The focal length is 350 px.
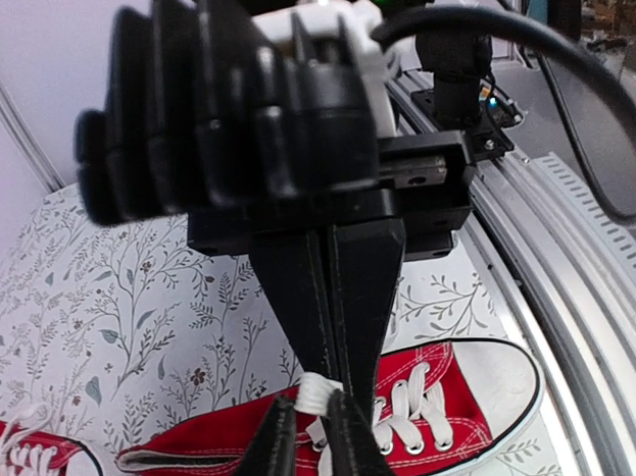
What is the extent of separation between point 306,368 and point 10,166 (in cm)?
76.1

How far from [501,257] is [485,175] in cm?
10.1

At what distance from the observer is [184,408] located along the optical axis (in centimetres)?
23.5

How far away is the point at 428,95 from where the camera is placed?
48.5cm

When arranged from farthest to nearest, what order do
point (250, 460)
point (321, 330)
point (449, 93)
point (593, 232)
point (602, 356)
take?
point (449, 93) > point (593, 232) > point (602, 356) > point (321, 330) > point (250, 460)

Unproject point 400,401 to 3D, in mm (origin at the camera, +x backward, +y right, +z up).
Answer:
(-171, 45, -88)

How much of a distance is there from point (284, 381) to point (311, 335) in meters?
0.157

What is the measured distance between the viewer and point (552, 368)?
0.209 m

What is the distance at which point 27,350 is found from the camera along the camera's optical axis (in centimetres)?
30.1

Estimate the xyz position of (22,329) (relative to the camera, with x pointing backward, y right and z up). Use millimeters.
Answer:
(-326, -379, -121)

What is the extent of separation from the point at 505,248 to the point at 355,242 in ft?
0.814

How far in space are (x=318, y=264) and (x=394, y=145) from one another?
0.141ft

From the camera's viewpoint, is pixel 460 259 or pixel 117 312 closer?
pixel 460 259

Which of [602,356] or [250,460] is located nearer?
[250,460]

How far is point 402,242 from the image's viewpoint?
0.327 feet

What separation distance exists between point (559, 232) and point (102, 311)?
468 millimetres

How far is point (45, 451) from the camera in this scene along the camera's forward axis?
0.170 metres

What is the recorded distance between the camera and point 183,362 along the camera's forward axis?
26.5cm

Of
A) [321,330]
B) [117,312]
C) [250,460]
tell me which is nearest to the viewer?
[250,460]

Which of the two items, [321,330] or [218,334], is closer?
[321,330]

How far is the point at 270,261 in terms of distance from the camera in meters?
0.104

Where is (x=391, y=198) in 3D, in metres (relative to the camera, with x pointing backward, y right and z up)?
(-0.103, 0.022, 0.012)

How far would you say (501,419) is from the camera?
5.87 inches
